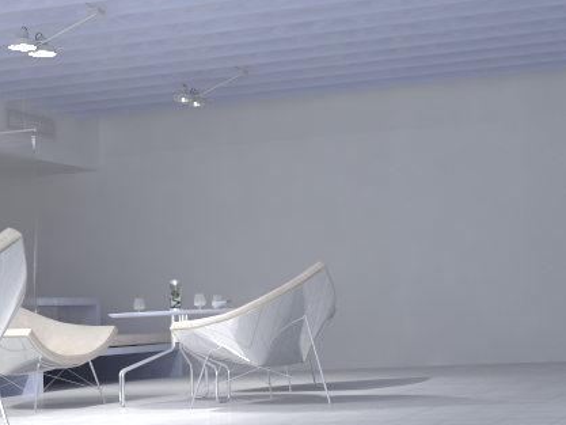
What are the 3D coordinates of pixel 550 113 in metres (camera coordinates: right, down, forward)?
(2.33, -0.87, 10.34)

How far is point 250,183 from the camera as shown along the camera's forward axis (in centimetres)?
1143

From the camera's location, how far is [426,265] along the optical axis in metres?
10.7

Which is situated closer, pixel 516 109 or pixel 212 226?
pixel 516 109

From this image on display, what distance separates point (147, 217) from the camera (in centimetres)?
1184

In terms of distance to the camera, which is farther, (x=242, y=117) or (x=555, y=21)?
(x=242, y=117)

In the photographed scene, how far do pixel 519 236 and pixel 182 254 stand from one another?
10.7ft

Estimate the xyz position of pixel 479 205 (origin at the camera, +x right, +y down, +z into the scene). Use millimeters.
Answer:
(1736, -60, 10530)

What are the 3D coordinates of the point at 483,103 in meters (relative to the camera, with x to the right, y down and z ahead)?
(1.78, -0.97, 10.58)

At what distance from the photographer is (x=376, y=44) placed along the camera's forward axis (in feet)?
29.7

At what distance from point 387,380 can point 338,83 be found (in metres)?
3.24

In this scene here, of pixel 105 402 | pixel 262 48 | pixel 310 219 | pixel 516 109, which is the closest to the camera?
pixel 105 402

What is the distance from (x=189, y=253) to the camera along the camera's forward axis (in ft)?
38.2

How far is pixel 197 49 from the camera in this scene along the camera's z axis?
9.25 metres

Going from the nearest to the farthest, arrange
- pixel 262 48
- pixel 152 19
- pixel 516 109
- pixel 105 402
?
1. pixel 105 402
2. pixel 152 19
3. pixel 262 48
4. pixel 516 109

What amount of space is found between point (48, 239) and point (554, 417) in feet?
26.8

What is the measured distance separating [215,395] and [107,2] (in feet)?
8.57

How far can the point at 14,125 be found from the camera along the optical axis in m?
10.8

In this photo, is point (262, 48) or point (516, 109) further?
point (516, 109)

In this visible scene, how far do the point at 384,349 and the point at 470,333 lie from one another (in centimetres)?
81

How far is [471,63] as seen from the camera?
983 cm

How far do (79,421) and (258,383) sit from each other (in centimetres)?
302

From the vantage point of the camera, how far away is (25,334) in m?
6.96
